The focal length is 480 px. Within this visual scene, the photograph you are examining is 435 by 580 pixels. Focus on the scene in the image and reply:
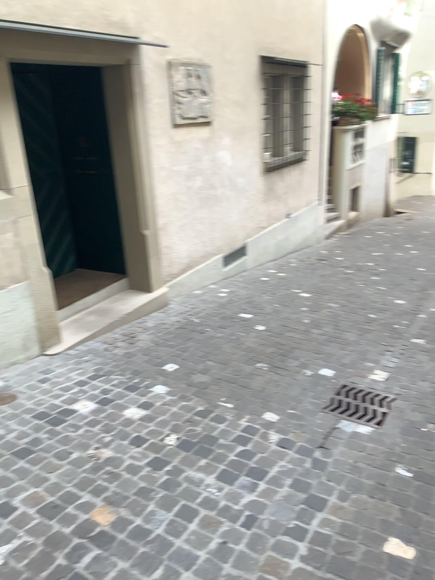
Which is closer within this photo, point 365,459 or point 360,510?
point 360,510

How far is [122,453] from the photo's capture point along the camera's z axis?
253 centimetres

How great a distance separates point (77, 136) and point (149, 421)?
3004 millimetres

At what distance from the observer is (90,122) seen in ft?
14.7

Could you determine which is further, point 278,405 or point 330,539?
point 278,405

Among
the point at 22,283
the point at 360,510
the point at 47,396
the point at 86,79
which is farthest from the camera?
the point at 86,79

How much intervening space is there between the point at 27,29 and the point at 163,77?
173 cm

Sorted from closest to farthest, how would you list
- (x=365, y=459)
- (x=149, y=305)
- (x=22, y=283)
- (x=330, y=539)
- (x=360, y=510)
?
(x=330, y=539) < (x=360, y=510) < (x=365, y=459) < (x=22, y=283) < (x=149, y=305)

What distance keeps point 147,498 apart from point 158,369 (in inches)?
55.7

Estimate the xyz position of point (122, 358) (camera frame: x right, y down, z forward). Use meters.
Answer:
(-0.73, 0.58, 3.73)

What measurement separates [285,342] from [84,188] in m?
2.49

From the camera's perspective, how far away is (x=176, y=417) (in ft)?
9.57

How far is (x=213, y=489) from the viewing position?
89.7 inches

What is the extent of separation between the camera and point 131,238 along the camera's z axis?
4.79 metres

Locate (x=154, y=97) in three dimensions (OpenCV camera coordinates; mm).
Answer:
(-617, -1838, 4754)

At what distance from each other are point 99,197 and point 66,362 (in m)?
1.82

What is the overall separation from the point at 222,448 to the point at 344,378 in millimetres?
1314

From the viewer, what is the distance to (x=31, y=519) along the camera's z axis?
2037 mm

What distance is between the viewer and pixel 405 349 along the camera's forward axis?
405 centimetres

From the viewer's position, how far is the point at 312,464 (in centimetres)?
251

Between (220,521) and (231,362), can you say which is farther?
(231,362)

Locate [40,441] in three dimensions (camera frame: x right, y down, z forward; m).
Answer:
(-0.95, 0.86, 2.61)

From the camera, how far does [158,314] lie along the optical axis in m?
4.71
